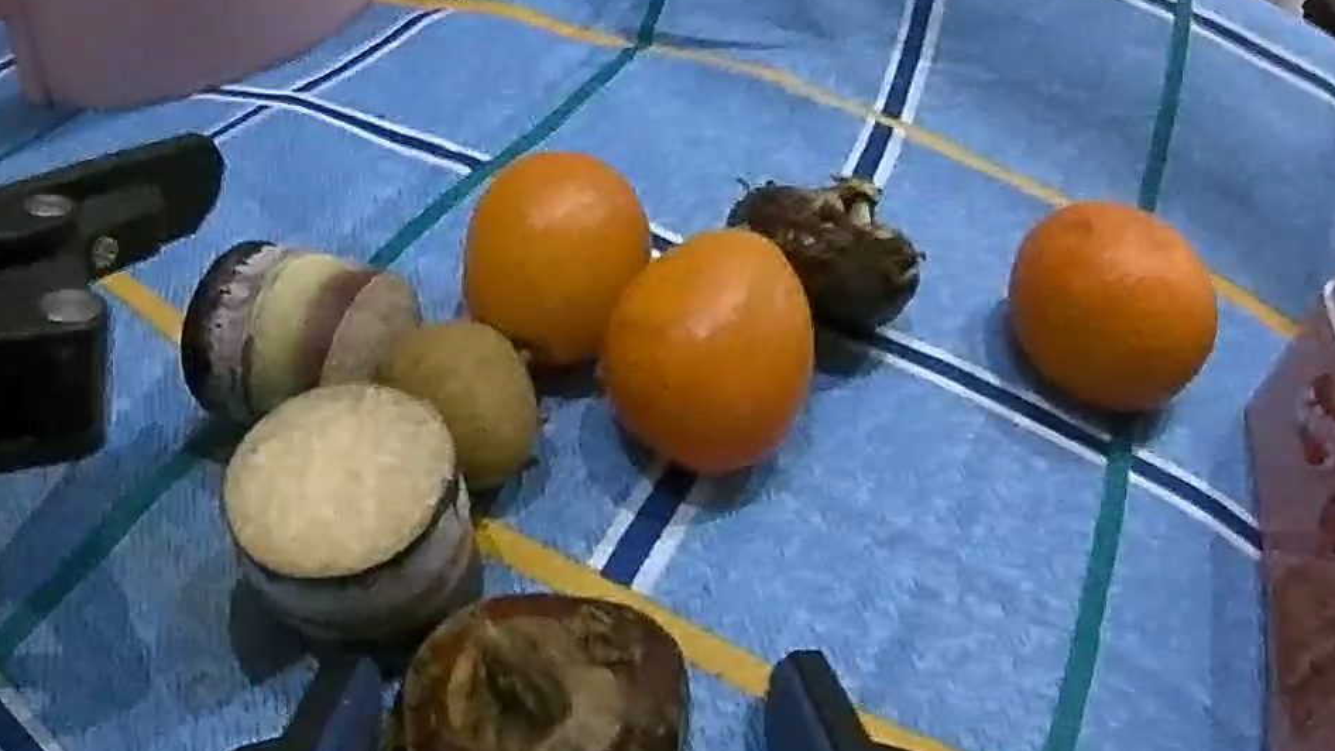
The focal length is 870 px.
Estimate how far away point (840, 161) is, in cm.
20.6
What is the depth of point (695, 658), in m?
0.13
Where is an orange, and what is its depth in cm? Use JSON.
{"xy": [711, 347], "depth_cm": 13.2}
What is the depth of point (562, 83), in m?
0.23
